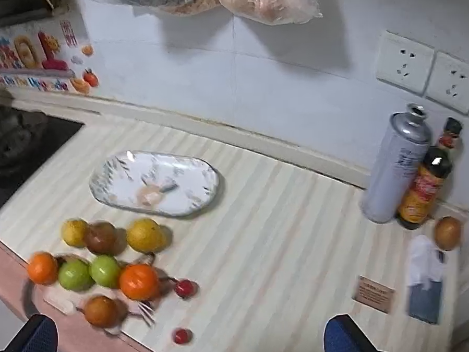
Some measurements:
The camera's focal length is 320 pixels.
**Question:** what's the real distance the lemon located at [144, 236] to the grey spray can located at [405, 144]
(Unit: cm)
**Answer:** 46.4

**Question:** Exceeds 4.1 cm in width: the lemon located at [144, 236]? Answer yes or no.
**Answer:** yes

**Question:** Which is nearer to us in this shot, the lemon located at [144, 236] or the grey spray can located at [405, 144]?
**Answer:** grey spray can

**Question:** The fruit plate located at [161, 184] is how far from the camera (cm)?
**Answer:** 67.9

